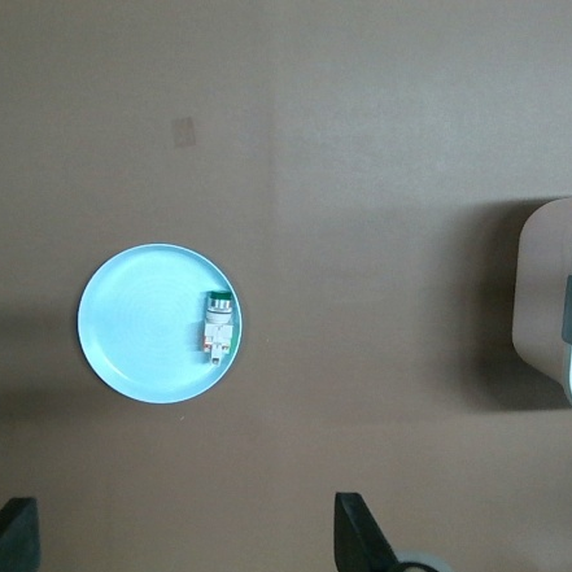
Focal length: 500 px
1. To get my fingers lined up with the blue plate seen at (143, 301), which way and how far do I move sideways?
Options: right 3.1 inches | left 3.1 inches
left 3.1 inches
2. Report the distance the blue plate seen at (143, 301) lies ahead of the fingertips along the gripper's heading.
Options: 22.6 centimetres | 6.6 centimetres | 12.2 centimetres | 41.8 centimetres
41.8 centimetres
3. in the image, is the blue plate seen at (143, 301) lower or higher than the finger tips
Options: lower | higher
higher
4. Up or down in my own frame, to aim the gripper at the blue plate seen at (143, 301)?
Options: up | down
up
